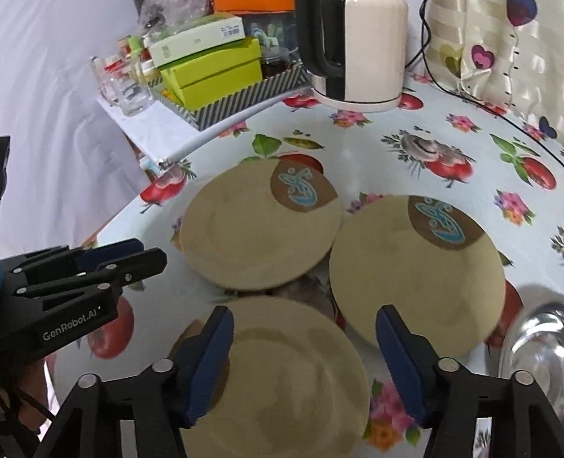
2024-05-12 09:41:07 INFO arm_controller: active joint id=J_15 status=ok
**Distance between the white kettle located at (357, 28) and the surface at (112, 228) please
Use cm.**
39.7

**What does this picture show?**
A black robotic gripper reaches over a table with a fruit-and-flower tablecloth, where three round tan plates lie near a kettle, some small boxes and a metal bowl.

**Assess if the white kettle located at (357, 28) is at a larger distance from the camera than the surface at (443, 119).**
nope

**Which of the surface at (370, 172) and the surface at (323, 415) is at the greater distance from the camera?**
surface at (370, 172)

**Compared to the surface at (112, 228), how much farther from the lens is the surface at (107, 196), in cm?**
67.9

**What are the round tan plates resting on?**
A patterned tablecloth

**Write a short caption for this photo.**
A robot gripper hovers over plates on a brightly patterned table.

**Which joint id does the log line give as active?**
J_15

